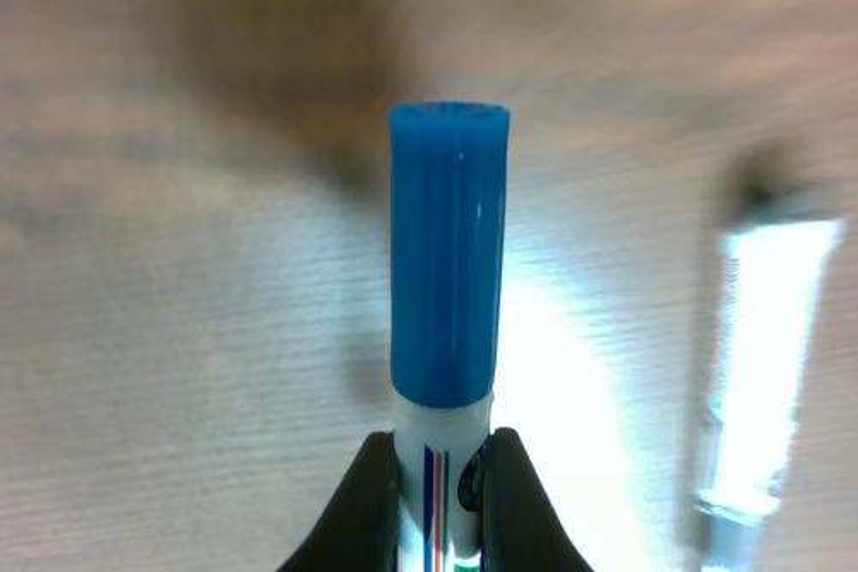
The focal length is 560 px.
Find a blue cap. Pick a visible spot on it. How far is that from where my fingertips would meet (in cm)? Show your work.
Where the fingertips would meet: at (424, 461), depth ≈ 9.5 cm
Blue cap: at (449, 134), depth ≈ 6.5 cm
Ahead = object depth − fingertip depth = 6.5 − 9.5 = -3.0 cm
Right of the fingertips ≈ 0.3 cm
Down from the fingertips ≈ -4.9 cm
Total distance = √(ahead² + right² + down²) = √((-3.0)² + 0.3² + (-4.9)²) = 5.8 cm
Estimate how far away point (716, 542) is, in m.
0.190
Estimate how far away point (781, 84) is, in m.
0.128
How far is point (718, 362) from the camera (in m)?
0.159
